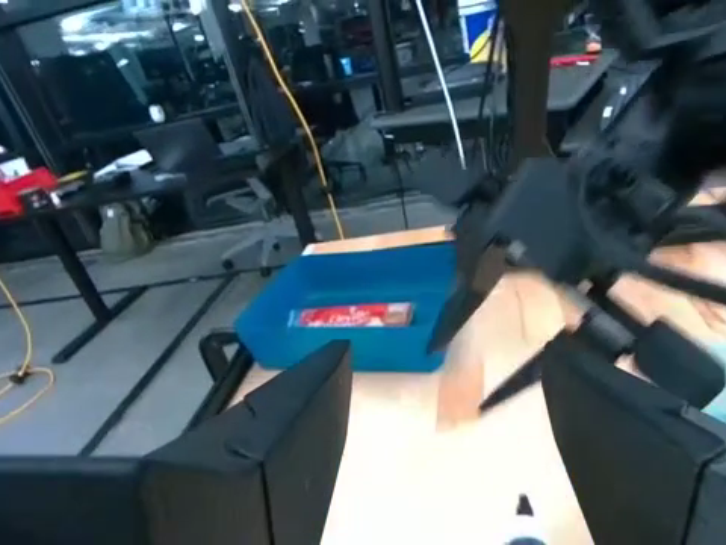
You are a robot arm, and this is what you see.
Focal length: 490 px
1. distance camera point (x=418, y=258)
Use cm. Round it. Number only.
66
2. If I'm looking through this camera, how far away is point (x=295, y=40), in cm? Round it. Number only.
340
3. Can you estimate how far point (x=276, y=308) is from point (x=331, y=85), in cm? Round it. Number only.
314
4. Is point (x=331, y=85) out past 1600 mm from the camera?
Yes.
